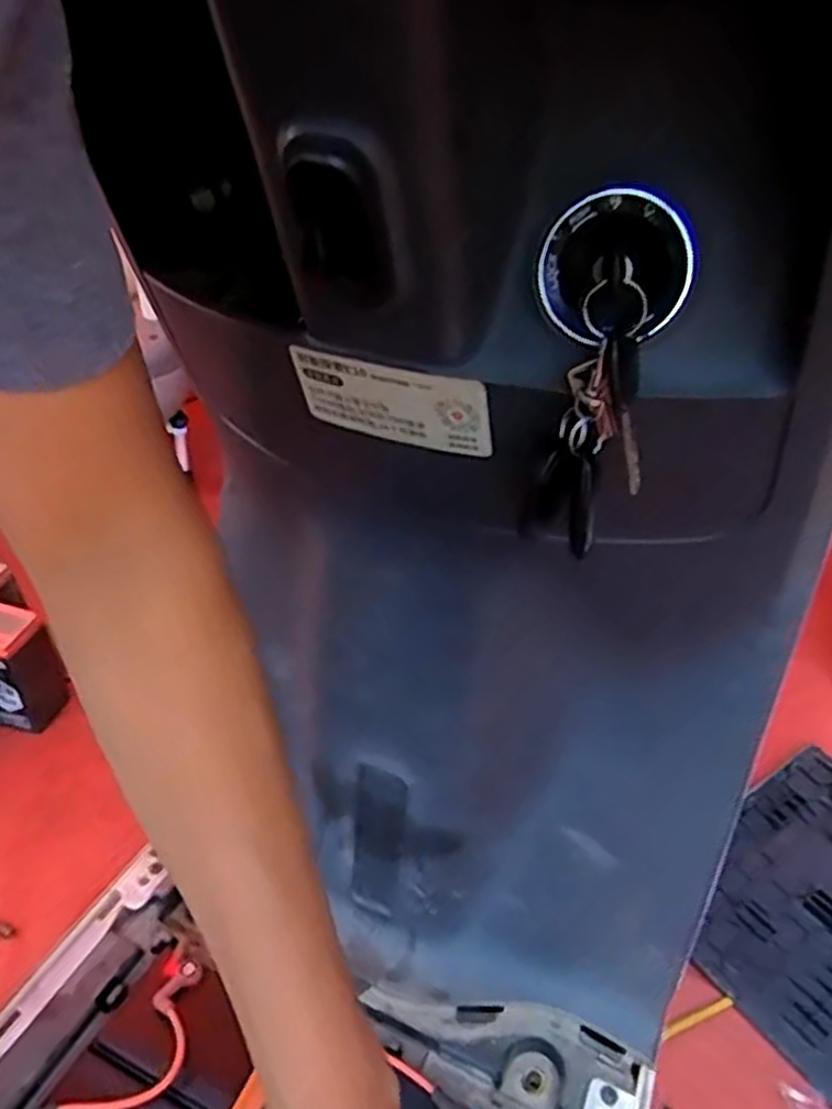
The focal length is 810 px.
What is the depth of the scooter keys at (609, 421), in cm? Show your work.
Edges: (597, 281), (588, 551)
True size ≈ 10.7 cm
Size in the image = √((597 − 588)² + (551 − 281)²) = 270 px
Distance from the camera = focal length × true size / size in the image = 810 × 10.7 / 270 = 32.1 cm
